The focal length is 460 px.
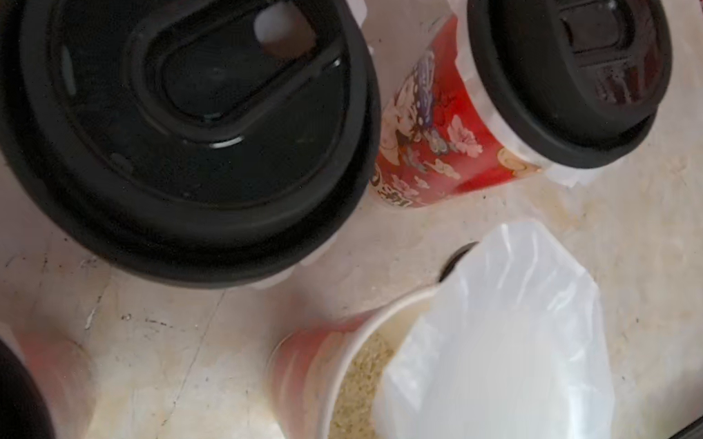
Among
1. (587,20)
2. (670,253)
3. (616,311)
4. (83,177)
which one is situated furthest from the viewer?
(670,253)

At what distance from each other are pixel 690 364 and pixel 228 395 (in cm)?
41.1

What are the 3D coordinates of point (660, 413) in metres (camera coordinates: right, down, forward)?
(0.274, 0.161, 0.379)

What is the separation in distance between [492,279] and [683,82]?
19.58 inches

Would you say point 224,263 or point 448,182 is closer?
point 224,263

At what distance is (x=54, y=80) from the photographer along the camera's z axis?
0.322 feet

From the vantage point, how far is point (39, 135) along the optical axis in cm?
10.0

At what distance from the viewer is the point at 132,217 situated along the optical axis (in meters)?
0.099

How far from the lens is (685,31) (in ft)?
1.578

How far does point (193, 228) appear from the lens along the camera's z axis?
0.333 ft

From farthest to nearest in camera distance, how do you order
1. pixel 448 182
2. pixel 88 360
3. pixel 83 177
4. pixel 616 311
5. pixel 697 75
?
pixel 697 75 > pixel 616 311 > pixel 88 360 > pixel 448 182 > pixel 83 177

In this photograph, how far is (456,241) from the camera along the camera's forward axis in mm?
337

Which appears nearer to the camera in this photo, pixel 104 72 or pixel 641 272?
pixel 104 72

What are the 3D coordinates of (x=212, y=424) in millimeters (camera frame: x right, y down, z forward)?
(-75, 106, 265)

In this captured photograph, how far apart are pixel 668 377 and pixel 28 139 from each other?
47.9 cm

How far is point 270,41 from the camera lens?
0.385 feet

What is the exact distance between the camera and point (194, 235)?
103mm

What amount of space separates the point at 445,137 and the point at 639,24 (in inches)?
3.22

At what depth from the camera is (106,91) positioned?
10.1cm

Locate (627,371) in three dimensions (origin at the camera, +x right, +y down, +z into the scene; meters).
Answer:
(0.238, 0.123, 0.373)

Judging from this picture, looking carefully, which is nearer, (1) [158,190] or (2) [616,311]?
(1) [158,190]

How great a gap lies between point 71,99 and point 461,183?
0.542 feet

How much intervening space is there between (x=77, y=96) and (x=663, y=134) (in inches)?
19.91
